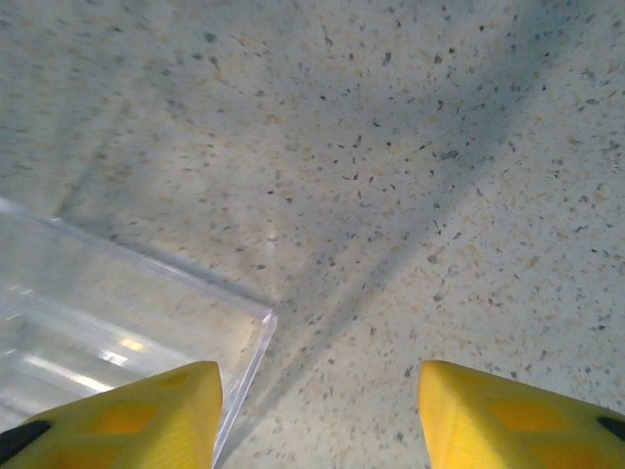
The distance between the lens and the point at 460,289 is 16.6 cm.
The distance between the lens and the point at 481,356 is 17.0 cm.
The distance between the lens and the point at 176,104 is 15.7 cm.
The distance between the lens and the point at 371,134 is 15.8 cm.
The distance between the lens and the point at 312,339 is 17.0 cm.
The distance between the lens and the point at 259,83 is 15.5 cm.
